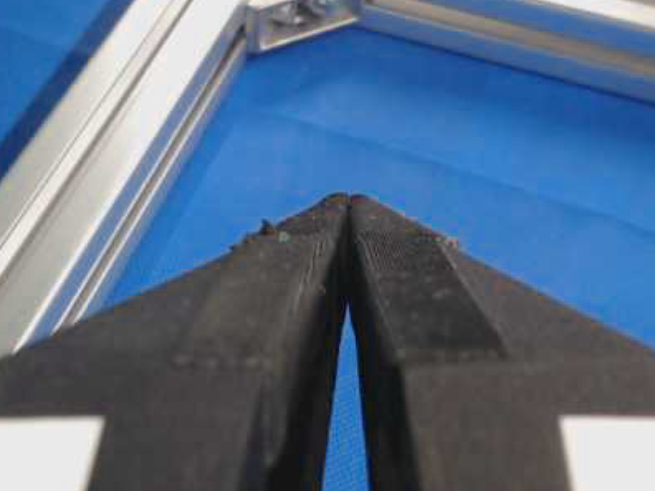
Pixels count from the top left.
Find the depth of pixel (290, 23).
31.8 cm

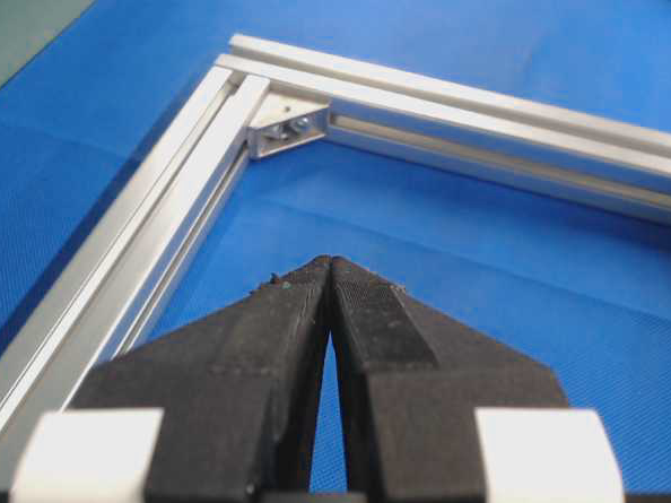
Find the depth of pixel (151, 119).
33.9 cm

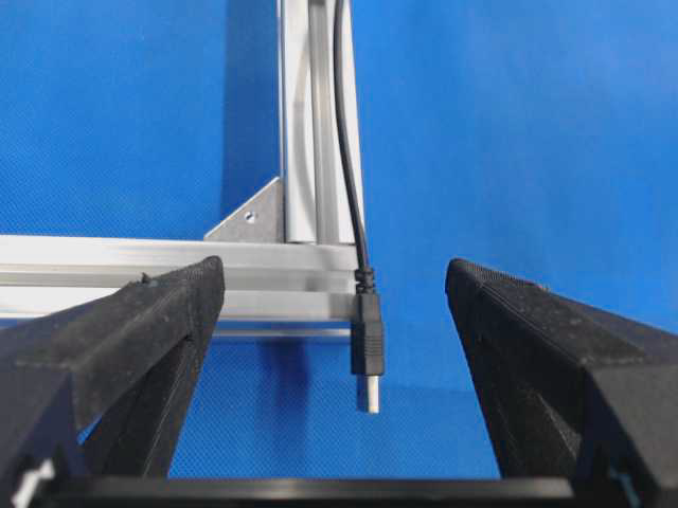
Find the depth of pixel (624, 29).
36.8 cm

